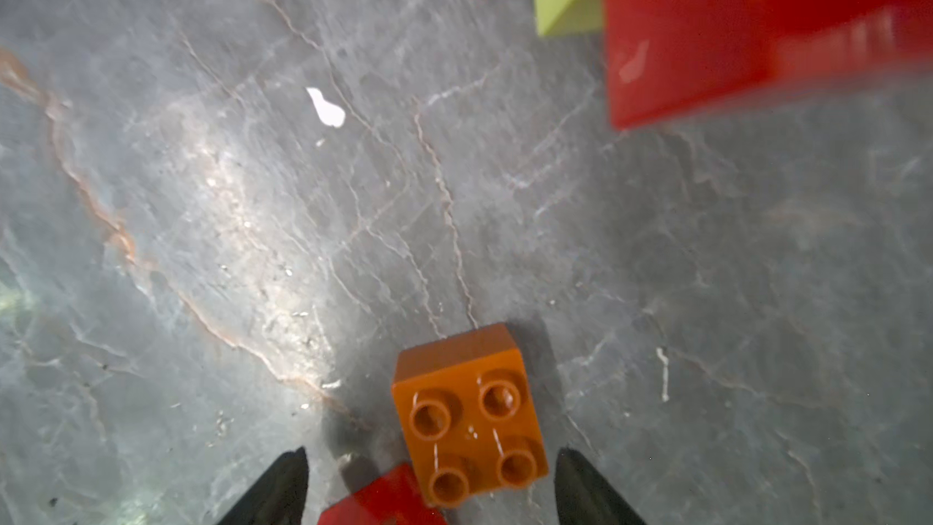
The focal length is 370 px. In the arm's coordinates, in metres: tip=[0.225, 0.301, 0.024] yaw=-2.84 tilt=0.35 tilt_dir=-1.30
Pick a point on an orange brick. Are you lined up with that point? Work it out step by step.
Orange brick: pixel (459, 387)
Spot straight below the gripper: (435, 470)
Error right in the picture ≈ 0.005 m
Error up in the picture ≈ 0.024 m
Picture right, in the arm's axes = (cos(yaw), sin(yaw)) = (cos(-2.84), sin(-2.84)) = (-0.955, -0.297)
Picture up, in the arm's axes = (-sin(yaw), cos(yaw)) = (0.297, -0.955)
Move = error right × picture right + error up × picture up = 0.005 × (-0.955, -0.297) + 0.024 × (0.297, -0.955) = (0.002, -0.024) m
Goal = tip + move = (0.225, 0.301) + (0.002, -0.024) = (0.227, 0.277) m
Distance to move = √(0.002² + (-0.024)²) = 0.024 m
Lined up (within 0.02 m)? 0.024 ≥ 0.02, so no
